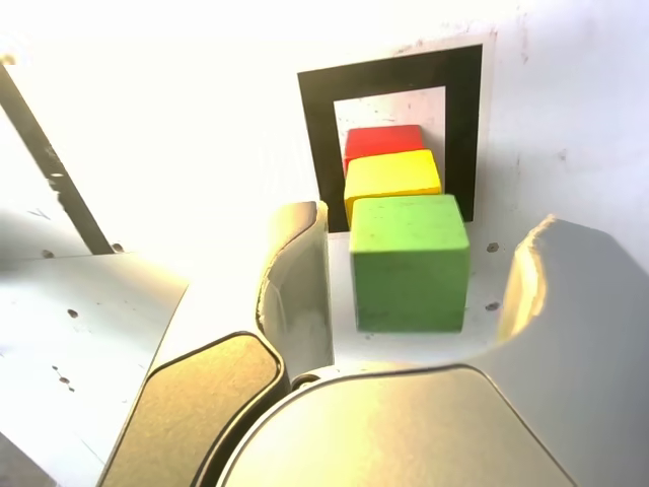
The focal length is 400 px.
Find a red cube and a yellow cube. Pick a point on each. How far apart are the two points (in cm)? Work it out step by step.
Red cube: at (372, 141), depth ≈ 21.8 cm
Yellow cube: at (404, 172), depth ≈ 18.1 cm
Offset in the image plane ≈ 2.6 cm
Depth offset = 21.8 − 18.1 = 3.7 cm
Distance = √(offset in the image plane² + depth offset²) = √(2.6² + 3.7²) = 4.5 cm
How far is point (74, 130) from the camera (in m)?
0.252
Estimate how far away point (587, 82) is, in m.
0.206
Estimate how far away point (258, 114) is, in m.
0.234
